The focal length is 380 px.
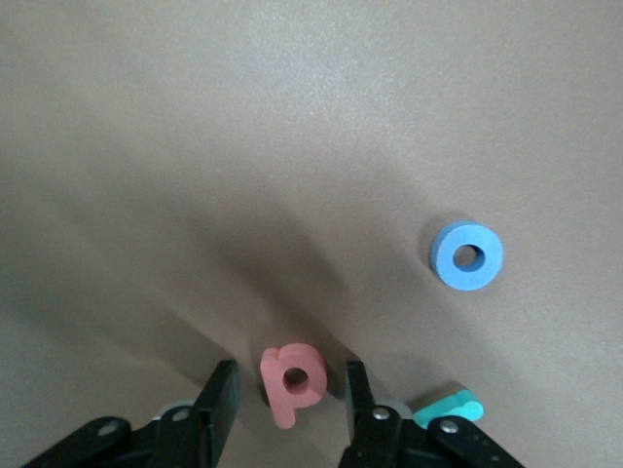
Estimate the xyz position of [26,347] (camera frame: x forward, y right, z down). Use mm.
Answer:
(155, -119, 45)

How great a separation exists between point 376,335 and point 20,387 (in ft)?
0.497

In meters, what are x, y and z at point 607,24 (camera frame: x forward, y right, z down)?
(0.126, 0.098, -0.071)

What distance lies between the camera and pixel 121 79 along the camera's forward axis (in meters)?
0.131

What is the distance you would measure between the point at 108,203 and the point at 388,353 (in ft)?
0.407

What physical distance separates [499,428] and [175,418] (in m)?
0.134

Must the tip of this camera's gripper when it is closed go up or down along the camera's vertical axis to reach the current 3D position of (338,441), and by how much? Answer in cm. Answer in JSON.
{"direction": "down", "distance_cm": 2.6}

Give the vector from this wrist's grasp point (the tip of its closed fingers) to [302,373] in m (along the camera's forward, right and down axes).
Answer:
(-0.007, 0.005, -0.006)

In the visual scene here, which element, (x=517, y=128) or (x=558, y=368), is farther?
(x=558, y=368)

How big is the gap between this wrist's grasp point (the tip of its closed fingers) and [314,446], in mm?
31

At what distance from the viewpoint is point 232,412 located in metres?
0.153

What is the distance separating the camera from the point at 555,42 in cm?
12.7

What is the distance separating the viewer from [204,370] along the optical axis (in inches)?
6.17

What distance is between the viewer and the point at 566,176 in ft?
0.451

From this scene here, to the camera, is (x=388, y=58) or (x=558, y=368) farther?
(x=558, y=368)

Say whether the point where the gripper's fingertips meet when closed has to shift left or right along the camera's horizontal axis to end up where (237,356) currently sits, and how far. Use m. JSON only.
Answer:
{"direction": "left", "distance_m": 0.022}

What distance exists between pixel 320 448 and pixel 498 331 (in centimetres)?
9.1

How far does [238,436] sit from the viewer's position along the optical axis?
0.164 m

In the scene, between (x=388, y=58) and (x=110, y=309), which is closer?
(x=388, y=58)

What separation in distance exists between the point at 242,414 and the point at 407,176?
120mm

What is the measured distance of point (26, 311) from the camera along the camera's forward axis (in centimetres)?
15.1

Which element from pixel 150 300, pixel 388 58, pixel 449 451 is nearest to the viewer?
pixel 449 451

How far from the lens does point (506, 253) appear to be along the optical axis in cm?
14.4

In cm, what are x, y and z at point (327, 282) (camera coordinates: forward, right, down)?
(14.7, 0.5, 1.7)

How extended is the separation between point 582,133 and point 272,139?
0.365ft

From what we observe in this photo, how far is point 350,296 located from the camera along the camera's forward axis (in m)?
0.149

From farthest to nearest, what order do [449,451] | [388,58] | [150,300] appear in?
[150,300]
[388,58]
[449,451]
